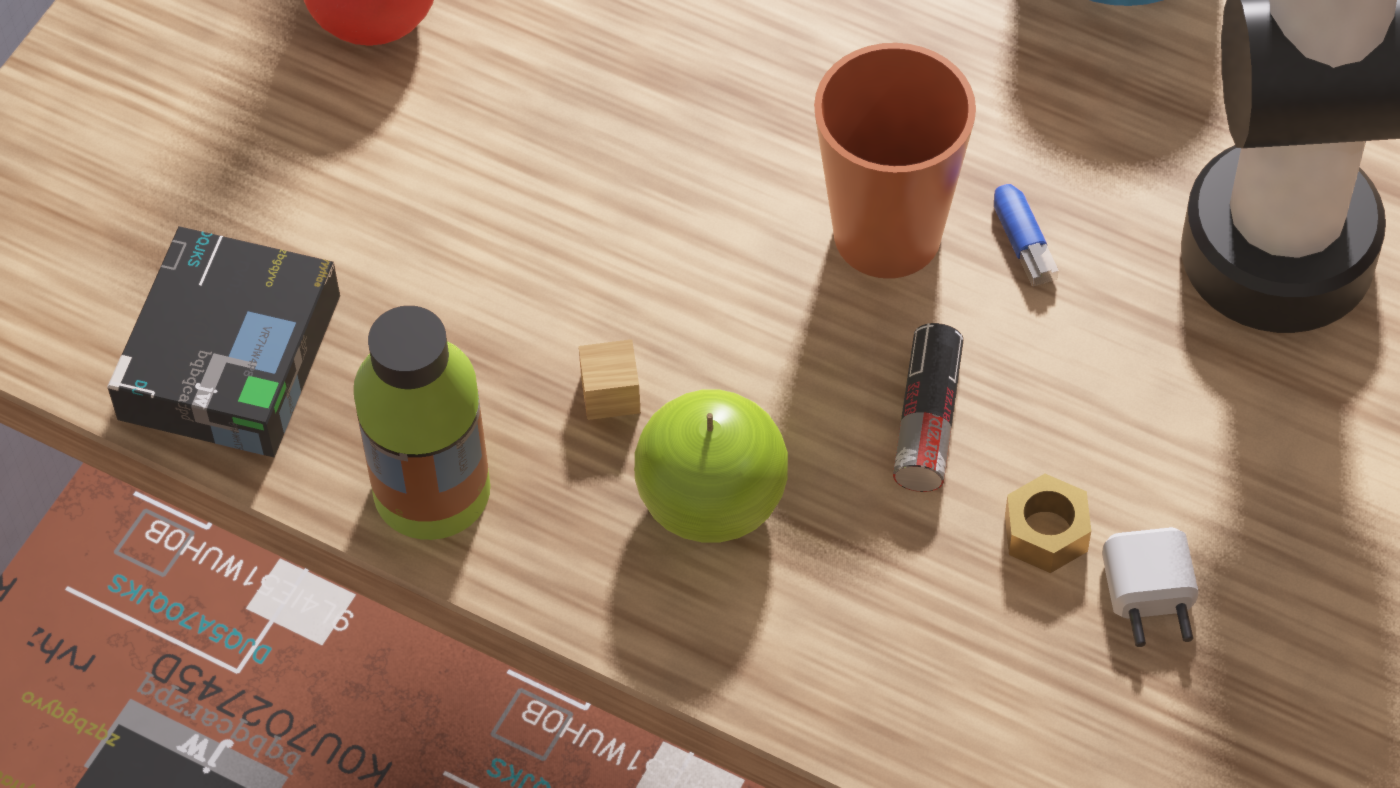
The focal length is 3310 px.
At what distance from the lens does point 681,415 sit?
4.311ft

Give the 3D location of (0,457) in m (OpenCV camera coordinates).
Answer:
(-0.476, 0.043, 2.254)

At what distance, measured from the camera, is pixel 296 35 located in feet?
4.881

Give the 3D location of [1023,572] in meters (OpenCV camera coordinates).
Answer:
(0.130, 0.072, 1.337)

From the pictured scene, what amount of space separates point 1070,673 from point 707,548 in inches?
6.10

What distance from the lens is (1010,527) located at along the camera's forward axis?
133.0cm

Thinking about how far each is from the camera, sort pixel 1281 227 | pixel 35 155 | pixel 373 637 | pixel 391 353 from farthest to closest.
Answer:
pixel 373 637 → pixel 35 155 → pixel 1281 227 → pixel 391 353

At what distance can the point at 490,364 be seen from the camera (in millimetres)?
1393

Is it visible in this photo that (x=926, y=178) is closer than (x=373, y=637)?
Yes

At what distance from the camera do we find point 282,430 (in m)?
1.372

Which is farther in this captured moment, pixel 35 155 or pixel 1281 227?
pixel 35 155

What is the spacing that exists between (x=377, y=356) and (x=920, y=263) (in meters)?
0.266

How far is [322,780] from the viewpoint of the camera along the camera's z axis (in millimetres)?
2241

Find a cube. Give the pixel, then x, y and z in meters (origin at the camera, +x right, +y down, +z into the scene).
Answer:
(609,379), at (-0.037, -0.006, 1.362)

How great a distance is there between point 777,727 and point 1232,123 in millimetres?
300

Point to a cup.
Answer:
[892,128]

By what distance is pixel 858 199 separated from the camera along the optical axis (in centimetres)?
135.9

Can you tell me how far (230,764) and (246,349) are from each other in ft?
3.057

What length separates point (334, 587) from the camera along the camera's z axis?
2.320 m
